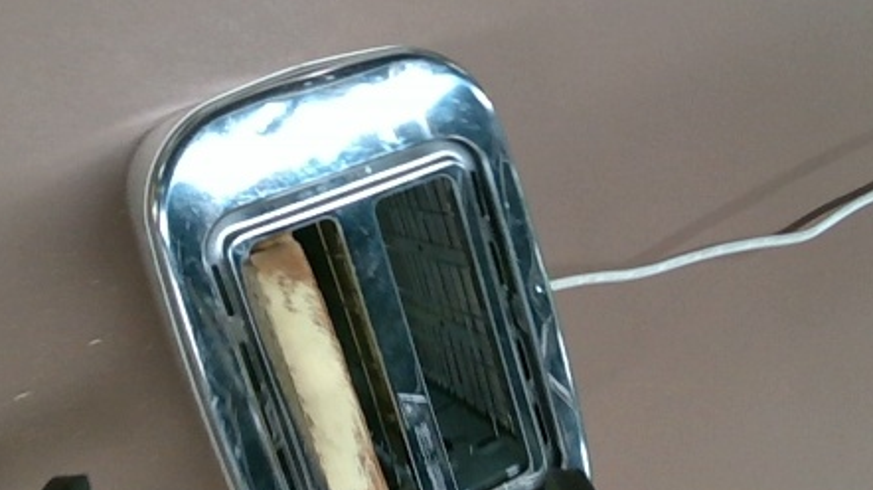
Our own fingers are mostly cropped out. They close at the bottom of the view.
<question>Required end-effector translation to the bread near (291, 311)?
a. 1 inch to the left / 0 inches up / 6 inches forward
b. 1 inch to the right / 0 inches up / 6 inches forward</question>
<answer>a.</answer>
